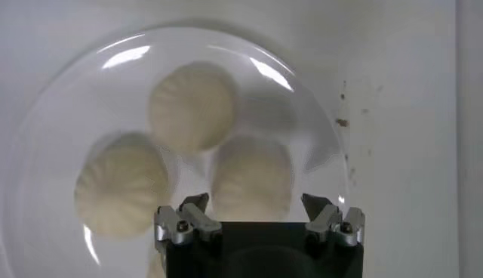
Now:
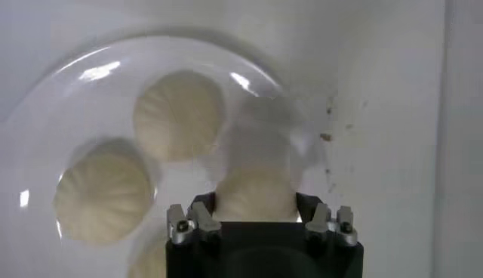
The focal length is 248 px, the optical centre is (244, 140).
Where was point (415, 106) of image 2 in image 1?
out of view
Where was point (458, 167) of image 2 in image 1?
out of view
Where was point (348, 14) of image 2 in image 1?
out of view
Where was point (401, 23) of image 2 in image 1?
out of view
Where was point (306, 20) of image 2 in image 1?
out of view
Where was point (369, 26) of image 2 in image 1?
out of view
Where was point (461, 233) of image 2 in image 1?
out of view
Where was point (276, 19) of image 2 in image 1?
out of view
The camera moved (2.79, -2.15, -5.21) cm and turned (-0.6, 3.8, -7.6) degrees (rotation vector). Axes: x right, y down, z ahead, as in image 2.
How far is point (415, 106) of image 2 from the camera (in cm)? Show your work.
Match in image 1: out of view, so can't triangulate
Depth by eye: about 35.3 cm
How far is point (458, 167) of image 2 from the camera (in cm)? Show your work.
Match in image 1: out of view, so can't triangulate
Depth by eye: about 32.7 cm
